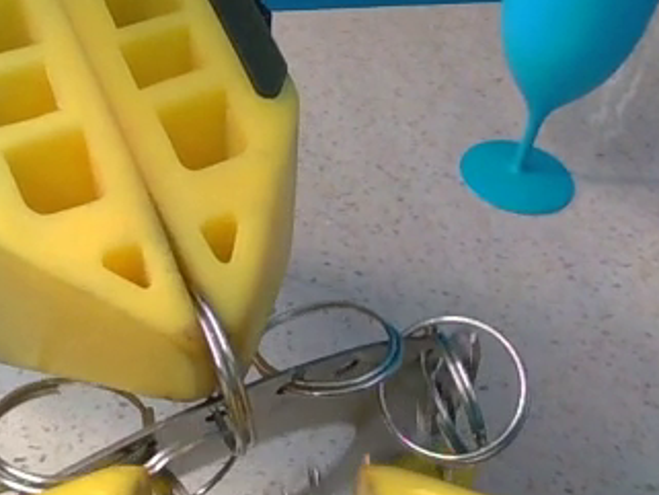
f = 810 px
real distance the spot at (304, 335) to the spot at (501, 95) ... 28.7 centimeters
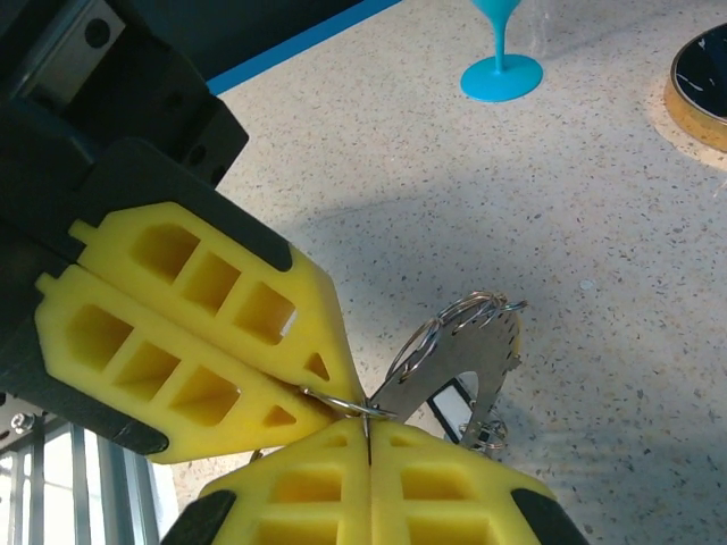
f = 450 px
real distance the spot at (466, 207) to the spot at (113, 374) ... 29.3 centimeters
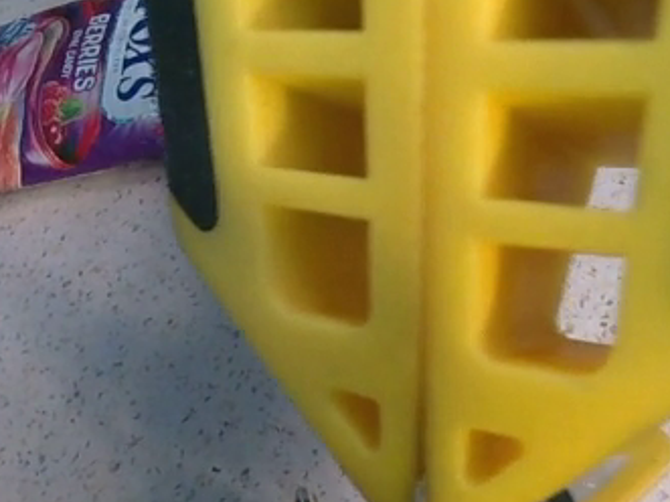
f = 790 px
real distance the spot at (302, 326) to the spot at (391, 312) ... 0.9 centimeters
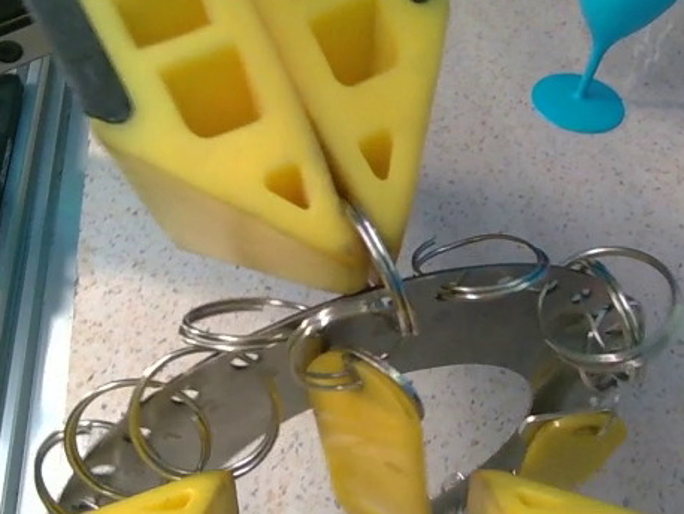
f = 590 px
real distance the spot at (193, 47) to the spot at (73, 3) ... 1.5 centimeters
